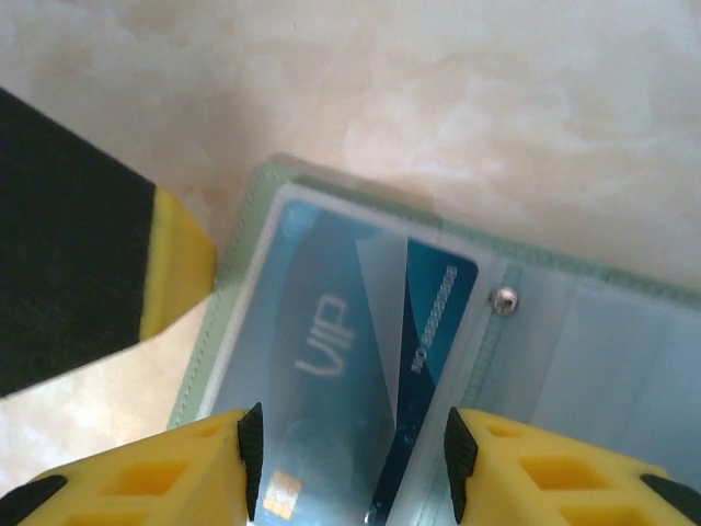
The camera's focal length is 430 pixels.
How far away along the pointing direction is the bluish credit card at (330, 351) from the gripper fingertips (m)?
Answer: About 0.034 m along the axis.
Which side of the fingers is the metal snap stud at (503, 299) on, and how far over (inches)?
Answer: Estimate: 1.6 in to the right.
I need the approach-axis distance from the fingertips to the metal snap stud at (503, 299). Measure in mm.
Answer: Approximately 31 mm.
